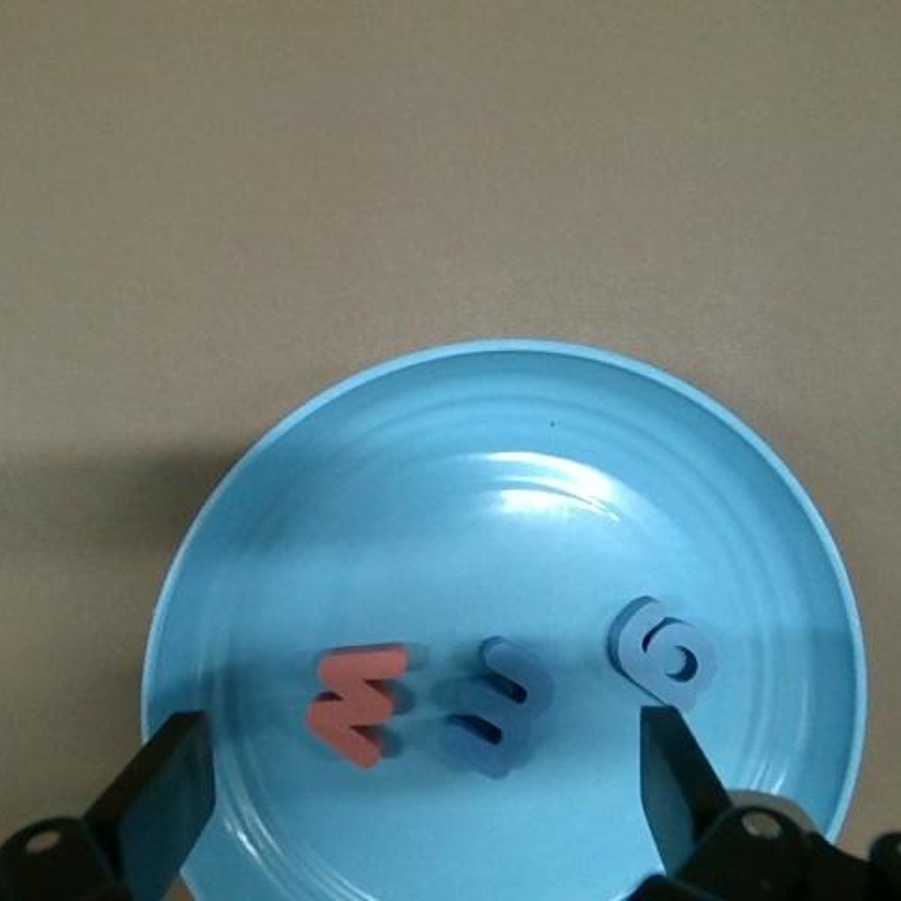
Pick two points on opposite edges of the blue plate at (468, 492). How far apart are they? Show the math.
Physical size: about 18.9 cm
Edges: (154, 621), (856, 621)
Size in pixels = 856 - 154 = 702 px
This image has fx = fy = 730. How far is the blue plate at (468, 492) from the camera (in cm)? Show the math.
Depth = focal length * physical size / size in pixels = 730 * 18.9 / 702 = 19.7 cm
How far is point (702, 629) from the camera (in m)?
0.216
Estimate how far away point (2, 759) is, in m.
0.209
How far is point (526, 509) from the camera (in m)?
0.213
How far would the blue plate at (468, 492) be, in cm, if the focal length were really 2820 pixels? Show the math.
Depth = focal length * physical size / size in pixels = 2820 * 18.9 / 702 = 75.9 cm
